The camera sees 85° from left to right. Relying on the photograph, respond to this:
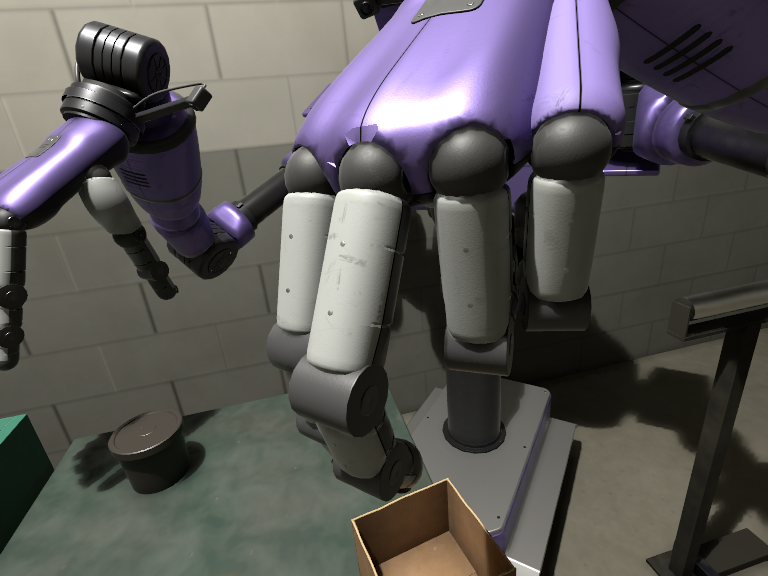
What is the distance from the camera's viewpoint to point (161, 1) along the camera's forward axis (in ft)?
3.957

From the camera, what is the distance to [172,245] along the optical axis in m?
0.860

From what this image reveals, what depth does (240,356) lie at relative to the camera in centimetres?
163.7

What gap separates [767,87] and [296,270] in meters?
0.332

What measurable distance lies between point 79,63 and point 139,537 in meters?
0.591

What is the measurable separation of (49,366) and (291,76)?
4.299 ft

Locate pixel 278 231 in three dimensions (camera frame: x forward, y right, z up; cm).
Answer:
(150.9, -38.1, 20.4)

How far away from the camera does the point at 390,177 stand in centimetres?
15.2

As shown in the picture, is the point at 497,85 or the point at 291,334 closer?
the point at 497,85

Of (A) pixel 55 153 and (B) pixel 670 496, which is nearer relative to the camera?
(A) pixel 55 153

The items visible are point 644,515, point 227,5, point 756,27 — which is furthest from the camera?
point 644,515

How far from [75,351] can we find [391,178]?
1740 millimetres

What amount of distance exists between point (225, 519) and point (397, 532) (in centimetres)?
22.5

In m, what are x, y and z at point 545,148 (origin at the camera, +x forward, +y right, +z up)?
(0.141, 0.055, 0.047)

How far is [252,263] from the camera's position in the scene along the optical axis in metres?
1.525

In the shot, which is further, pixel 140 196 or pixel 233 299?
pixel 233 299

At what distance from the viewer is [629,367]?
6.933ft

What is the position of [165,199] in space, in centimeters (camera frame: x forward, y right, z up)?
(70.0, -36.7, 14.8)

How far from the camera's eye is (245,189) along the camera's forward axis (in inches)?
56.44

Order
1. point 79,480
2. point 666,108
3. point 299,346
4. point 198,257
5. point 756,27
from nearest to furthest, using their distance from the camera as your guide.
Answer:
point 299,346 < point 756,27 < point 79,480 < point 666,108 < point 198,257

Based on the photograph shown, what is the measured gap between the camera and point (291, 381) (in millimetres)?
159

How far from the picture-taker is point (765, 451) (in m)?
1.554

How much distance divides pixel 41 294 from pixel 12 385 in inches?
14.48
